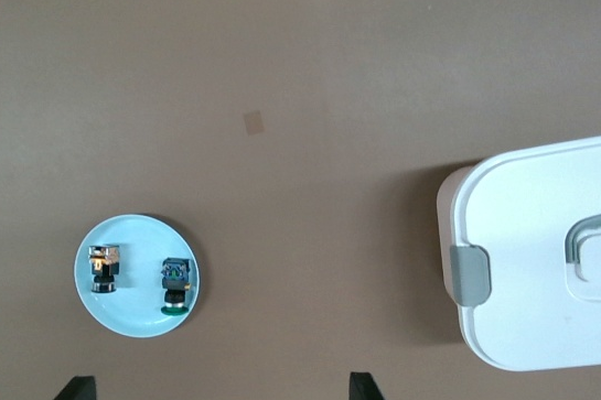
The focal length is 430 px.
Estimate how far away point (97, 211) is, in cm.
62.2
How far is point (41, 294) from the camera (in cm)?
65.3
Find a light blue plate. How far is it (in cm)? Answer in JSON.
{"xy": [130, 310], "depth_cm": 64.2}
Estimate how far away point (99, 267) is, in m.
0.594
